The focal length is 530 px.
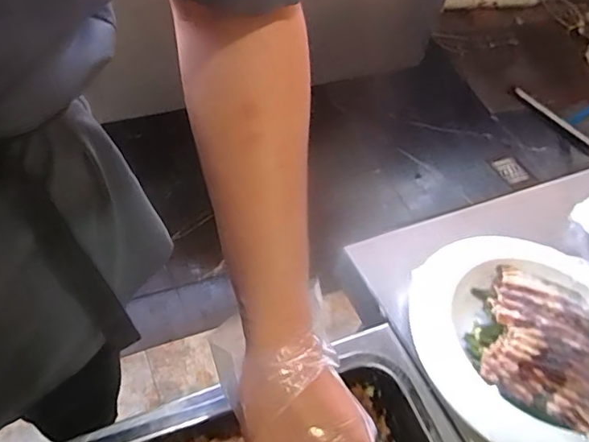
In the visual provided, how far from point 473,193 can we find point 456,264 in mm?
1461

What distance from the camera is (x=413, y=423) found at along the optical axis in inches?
18.60

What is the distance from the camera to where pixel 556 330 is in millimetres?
562

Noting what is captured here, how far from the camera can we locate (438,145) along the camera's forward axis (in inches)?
85.25

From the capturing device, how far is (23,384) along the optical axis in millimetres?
384

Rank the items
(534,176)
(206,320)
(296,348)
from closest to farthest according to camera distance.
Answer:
(296,348) → (206,320) → (534,176)

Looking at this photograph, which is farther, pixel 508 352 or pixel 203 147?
pixel 508 352

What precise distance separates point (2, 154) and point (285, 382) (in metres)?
0.221

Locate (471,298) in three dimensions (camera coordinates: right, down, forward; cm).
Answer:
(18.4, 8.2, 60.8)

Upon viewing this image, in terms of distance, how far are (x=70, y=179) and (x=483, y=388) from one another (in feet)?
1.344

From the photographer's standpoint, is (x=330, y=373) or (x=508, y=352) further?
(x=508, y=352)

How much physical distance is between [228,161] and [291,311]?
10.7 cm

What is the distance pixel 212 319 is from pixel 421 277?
89.5 centimetres

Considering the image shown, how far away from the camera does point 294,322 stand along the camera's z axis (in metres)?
0.340

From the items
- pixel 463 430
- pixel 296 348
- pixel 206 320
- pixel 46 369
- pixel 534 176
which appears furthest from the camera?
pixel 534 176

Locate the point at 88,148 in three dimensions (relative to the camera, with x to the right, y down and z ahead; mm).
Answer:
(-146, -51, 352)

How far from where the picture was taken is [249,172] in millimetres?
352

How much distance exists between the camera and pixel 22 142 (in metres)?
0.287

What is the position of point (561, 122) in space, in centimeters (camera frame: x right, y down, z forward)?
(108.6, -41.4, 238.9)

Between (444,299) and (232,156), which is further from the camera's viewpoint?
(444,299)

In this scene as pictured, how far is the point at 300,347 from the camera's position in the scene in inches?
13.44

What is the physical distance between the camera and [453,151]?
215.7 centimetres

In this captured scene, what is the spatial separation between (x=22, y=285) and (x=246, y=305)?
149 mm
